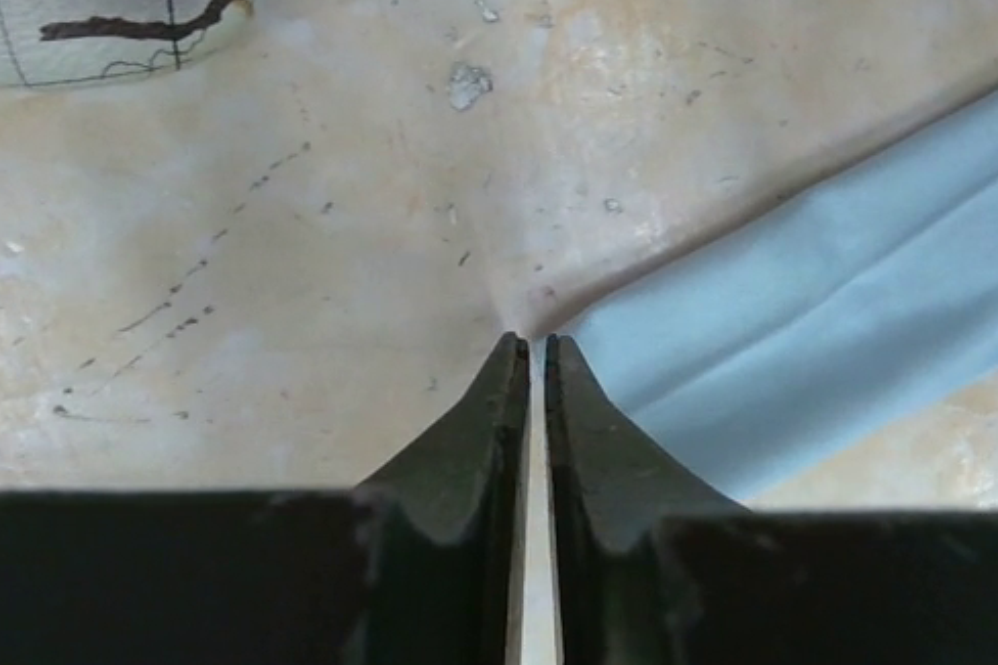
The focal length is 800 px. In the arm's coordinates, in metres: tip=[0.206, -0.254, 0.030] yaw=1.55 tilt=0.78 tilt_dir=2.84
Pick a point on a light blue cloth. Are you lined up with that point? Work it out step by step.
Light blue cloth: at (929, 264)
Where the gripper would land if lowered vertically: (516, 335)
Offset right in the picture ≈ 0.101 m
Offset up in the picture ≈ 0.010 m
Picture right, in the arm's axes = (cos(yaw), sin(yaw)) = (cos(1.55), sin(1.55)) = (0.021, 1.000)
Picture up, in the arm's axes = (-sin(yaw), cos(yaw)) = (-1.000, 0.021)
Move = offset right × picture right + offset up × picture up = 0.101 × (0.021, 1.000) + 0.010 × (-1.000, 0.021) = (-0.008, 0.101) m
Target = tip + move = (0.206, -0.254) + (-0.008, 0.101) = (0.198, -0.153) m
Length of the move = √((-0.008)² + 0.101²) = 0.101 m
Lined up (within 0.02 m)? 0.101 ≥ 0.02, so no
